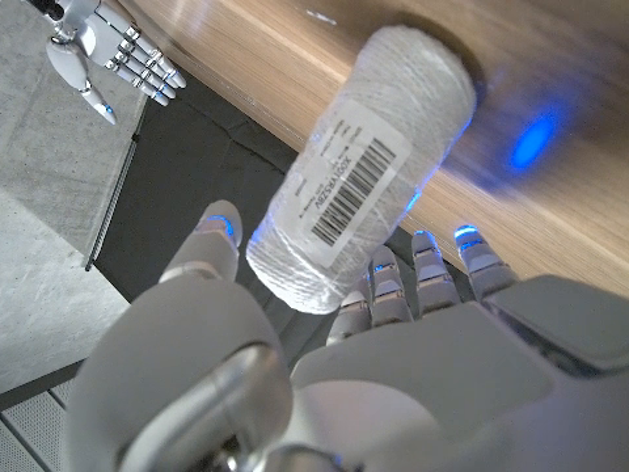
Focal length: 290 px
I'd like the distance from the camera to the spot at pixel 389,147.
10.1 centimeters
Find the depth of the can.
no can visible
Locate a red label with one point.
can't see any red label
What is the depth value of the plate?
not found
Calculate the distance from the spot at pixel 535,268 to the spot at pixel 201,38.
43.1 centimeters
